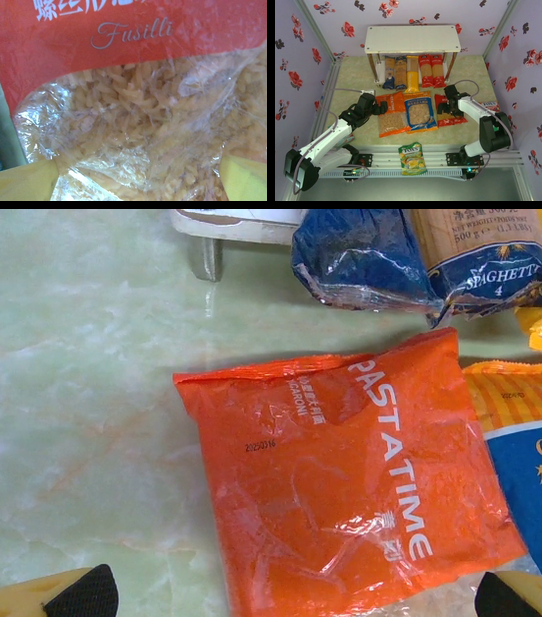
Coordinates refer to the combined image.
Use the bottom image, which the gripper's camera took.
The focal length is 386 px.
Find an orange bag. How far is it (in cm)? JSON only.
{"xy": [342, 494], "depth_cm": 19.5}
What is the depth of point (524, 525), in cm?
23.1
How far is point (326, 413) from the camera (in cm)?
21.0
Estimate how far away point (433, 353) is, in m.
0.240
